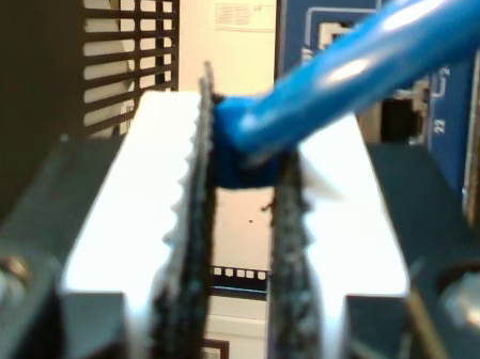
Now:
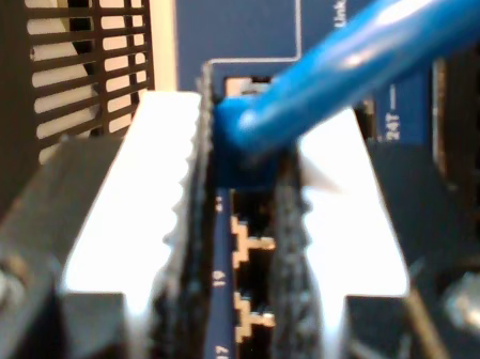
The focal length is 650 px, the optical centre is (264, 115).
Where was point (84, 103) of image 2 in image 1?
[121, 76]
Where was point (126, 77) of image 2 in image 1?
[156, 58]
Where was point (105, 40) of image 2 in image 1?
[142, 21]
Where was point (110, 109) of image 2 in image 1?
[141, 85]
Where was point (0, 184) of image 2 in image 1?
[52, 139]
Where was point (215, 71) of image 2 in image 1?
[314, 16]
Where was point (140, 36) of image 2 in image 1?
[169, 22]
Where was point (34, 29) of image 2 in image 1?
[88, 4]
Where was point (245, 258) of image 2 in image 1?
hidden
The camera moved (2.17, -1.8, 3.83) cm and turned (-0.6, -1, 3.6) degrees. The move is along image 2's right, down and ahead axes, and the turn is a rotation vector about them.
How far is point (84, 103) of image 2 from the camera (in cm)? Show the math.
In image 1: (121, 76)
Lens distortion: small
Corrected for the turn = (121, 76) rotated by (0.6, 1, -3.6) degrees = (130, 78)
Disparity in x = 130 - 84 = 46 px
Pixels from centre = 130 - 264 = -134 px
Depth = (focal length * move right - pixels from centre * move ahead) / disparity = (650 * 2.17 - (-134) * 3.83) / 46 = (1410.5 - (-513.22)) / 46 = 1923.72 / 46 = 41.8 cm
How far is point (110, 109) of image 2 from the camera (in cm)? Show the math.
In image 1: (141, 85)
Lens distortion: small
Corrected for the turn = (141, 85) rotated by (0.6, 1, -3.6) degrees = (151, 86)
Disparity in x = 151 - 110 = 41 px
Pixels from centre = 151 - 264 = -113 px
Depth = (focal length * move right - pixels from centre * move ahead) / disparity = (650 * 2.17 - (-113) * 3.83) / 41 = (1410.5 - (-432.79)) / 41 = 1843.29 / 41 = 45.0 cm
